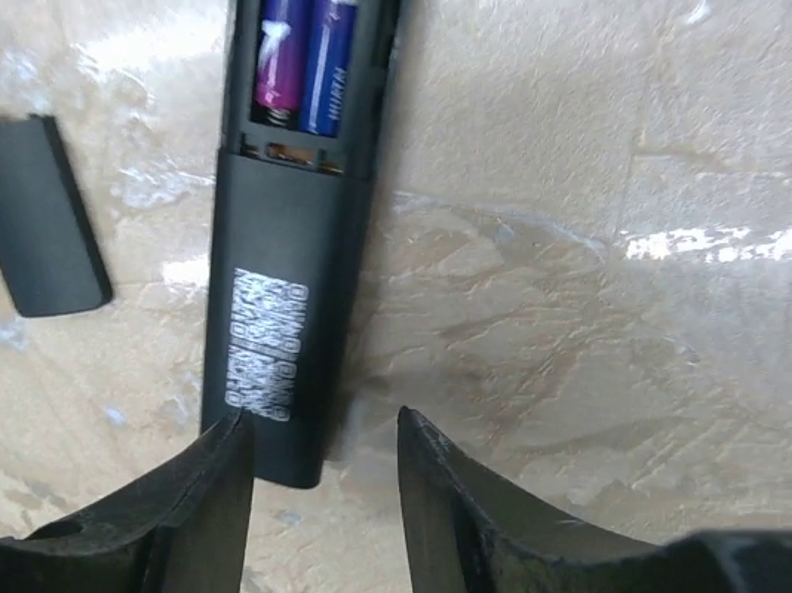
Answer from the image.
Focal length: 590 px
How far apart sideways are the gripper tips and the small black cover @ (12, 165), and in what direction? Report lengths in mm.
left 89 millimeters

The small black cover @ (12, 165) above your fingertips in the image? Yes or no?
yes

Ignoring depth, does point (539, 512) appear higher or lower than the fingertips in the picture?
lower

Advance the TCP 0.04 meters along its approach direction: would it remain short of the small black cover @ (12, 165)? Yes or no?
yes

